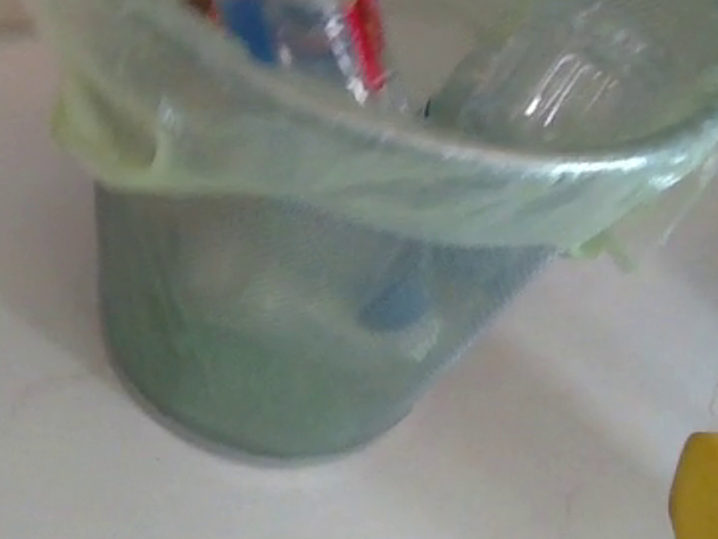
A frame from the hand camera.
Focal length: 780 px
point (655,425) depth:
54.2 centimetres.
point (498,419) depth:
50.8 centimetres.
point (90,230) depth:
49.2 centimetres.
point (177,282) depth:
32.1 centimetres.
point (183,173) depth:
23.9 centimetres.
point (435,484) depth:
46.9 centimetres.
